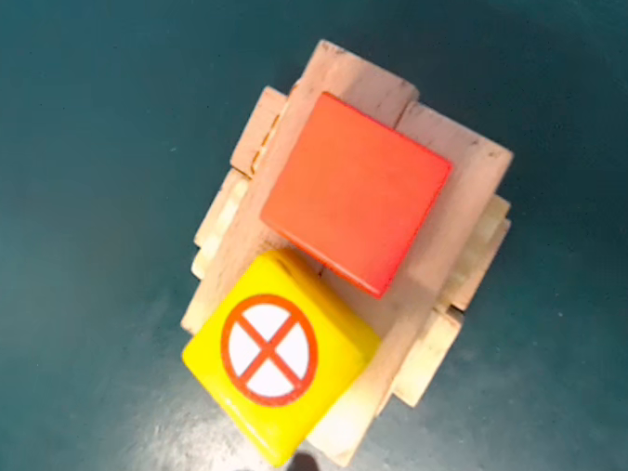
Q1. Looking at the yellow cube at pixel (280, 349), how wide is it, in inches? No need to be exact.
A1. 1in

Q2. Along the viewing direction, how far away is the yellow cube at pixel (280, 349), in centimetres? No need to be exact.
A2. 13cm

